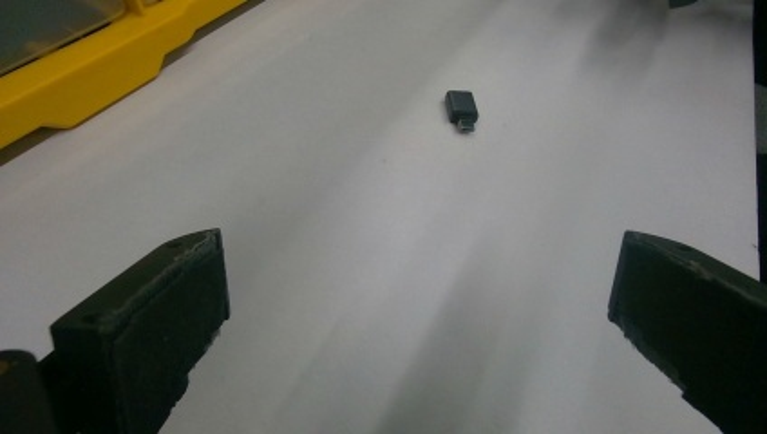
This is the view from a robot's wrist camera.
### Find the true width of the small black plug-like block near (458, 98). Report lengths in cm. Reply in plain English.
From the image, the width of the small black plug-like block near (458, 98) is estimated at 1.5 centimeters.

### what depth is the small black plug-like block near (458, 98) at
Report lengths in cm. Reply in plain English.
The small black plug-like block near (458, 98) is at a depth of 21.1 centimeters.

